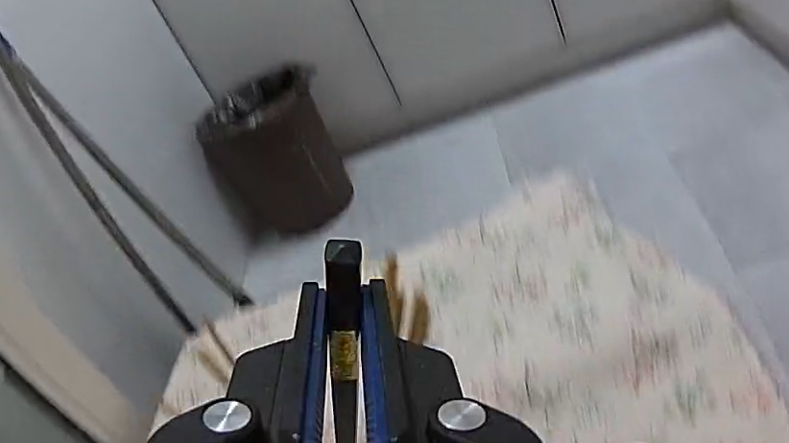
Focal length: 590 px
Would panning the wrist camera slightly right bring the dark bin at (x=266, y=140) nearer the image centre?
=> no
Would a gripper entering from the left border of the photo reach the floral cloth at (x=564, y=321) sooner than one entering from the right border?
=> no
